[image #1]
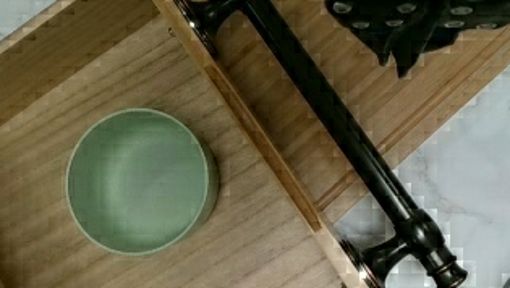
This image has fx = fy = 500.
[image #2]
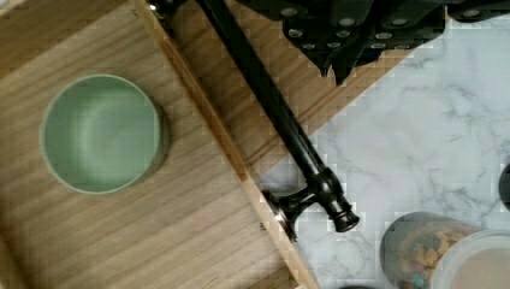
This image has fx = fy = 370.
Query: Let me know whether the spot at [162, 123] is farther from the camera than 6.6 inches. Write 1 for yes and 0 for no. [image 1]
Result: 1
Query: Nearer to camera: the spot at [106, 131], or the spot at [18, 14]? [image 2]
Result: spot at [18, 14]
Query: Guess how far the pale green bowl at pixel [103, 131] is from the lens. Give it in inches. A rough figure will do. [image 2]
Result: 15
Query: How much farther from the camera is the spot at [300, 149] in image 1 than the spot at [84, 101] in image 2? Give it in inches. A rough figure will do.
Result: 2
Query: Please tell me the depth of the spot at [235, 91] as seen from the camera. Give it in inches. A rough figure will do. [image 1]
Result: 14
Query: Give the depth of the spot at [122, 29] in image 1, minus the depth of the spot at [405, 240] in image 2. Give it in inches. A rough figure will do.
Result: 3
